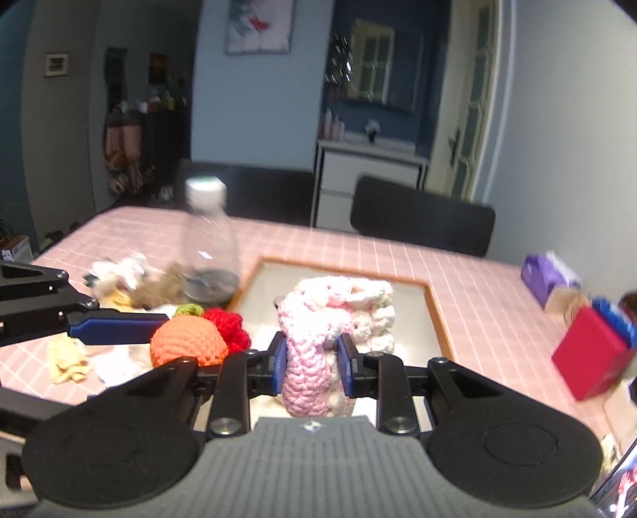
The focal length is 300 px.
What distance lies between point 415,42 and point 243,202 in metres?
2.121

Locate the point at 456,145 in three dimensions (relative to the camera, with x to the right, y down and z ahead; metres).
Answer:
(0.891, -0.789, 1.599)

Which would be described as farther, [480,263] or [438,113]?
[438,113]

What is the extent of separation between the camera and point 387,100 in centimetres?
203.4

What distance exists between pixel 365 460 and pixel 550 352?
0.557m

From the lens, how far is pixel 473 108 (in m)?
1.339

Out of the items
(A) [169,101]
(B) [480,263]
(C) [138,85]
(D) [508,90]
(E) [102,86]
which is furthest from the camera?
(A) [169,101]

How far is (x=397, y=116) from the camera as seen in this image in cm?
210.3

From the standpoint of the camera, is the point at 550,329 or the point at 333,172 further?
the point at 333,172

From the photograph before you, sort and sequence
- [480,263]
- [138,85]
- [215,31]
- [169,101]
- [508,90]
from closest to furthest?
[480,263] → [508,90] → [215,31] → [138,85] → [169,101]

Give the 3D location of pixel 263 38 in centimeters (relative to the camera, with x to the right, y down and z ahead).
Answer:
(-31.8, -146.5, 144.2)

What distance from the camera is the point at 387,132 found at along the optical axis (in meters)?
2.177

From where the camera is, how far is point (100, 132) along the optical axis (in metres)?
2.054

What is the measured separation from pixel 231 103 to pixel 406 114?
4.433ft

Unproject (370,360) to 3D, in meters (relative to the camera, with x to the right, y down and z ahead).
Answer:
(0.022, 0.035, 0.111)

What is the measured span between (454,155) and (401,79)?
85.9 cm

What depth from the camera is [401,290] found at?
0.351 metres

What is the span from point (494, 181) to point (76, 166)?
2996 millimetres

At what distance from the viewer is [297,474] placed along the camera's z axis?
1.69 inches

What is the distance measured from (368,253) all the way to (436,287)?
167 millimetres

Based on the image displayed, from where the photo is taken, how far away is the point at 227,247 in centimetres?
25.7

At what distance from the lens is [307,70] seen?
1.551 metres

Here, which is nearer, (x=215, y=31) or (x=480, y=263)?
(x=480, y=263)
